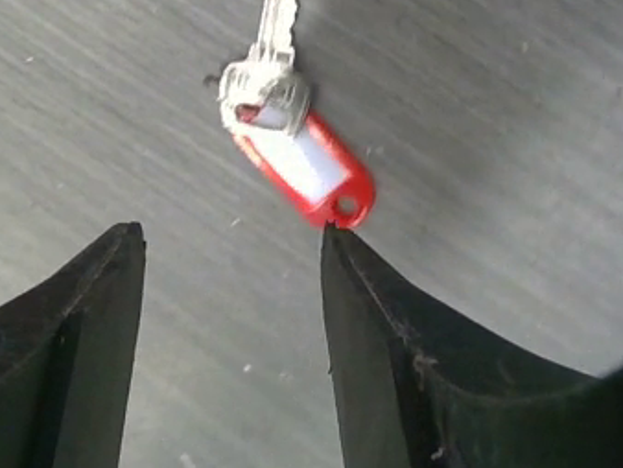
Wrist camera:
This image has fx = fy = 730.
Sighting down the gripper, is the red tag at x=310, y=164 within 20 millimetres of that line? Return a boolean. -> False
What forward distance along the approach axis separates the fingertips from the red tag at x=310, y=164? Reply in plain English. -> It's 43 millimetres.
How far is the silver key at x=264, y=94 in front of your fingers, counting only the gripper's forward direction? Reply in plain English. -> It's 57 millimetres.
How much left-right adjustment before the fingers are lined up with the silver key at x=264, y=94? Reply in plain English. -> Roughly 9 millimetres to the right for the silver key at x=264, y=94.
